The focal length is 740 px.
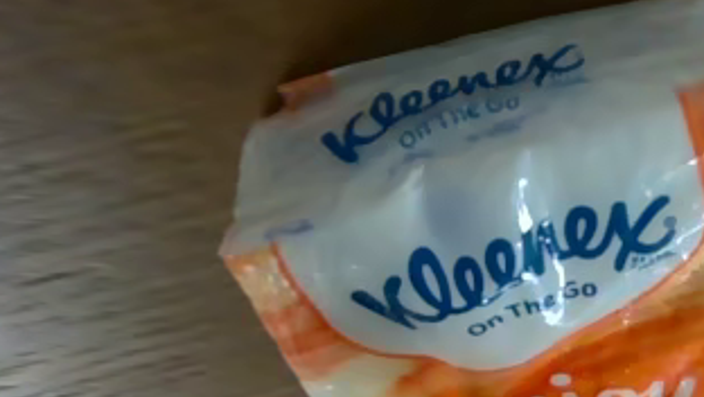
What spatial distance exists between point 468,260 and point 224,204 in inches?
1.33

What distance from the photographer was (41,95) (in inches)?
3.27

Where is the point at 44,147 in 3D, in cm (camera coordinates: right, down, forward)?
(-3.2, -0.5, 8.6)

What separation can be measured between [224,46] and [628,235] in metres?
0.046

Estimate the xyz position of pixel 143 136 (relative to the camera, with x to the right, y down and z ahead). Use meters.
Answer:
(-0.022, -0.007, 0.086)

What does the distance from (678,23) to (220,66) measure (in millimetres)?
48

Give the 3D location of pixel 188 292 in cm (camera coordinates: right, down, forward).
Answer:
(-2.0, 1.2, 9.6)

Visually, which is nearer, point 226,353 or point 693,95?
point 693,95

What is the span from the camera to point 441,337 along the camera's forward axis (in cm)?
7.3

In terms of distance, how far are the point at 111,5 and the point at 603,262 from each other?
0.180ft

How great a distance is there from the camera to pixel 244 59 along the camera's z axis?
3.22 inches

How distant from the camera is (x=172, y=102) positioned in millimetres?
84

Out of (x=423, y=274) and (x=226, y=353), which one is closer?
(x=423, y=274)

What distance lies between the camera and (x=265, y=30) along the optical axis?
0.080 m

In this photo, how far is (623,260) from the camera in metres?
0.068

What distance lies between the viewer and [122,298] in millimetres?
96

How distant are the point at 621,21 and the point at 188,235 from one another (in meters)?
0.055

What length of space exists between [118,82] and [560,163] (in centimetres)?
4.7

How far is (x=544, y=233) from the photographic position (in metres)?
0.067

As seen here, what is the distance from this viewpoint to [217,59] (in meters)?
0.082
